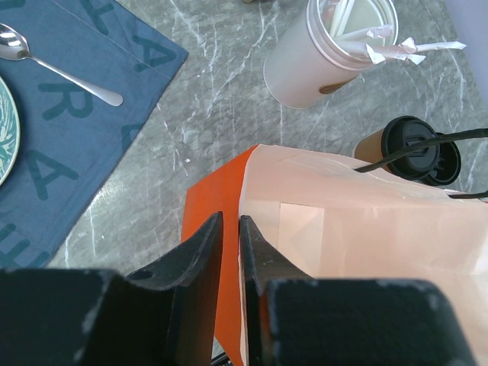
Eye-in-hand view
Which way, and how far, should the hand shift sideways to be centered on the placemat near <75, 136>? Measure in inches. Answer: 7.9 inches left
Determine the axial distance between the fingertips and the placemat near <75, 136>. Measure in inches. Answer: 7.5 inches
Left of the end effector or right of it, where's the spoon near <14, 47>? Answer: left
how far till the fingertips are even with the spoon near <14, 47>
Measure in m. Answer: 0.256 metres
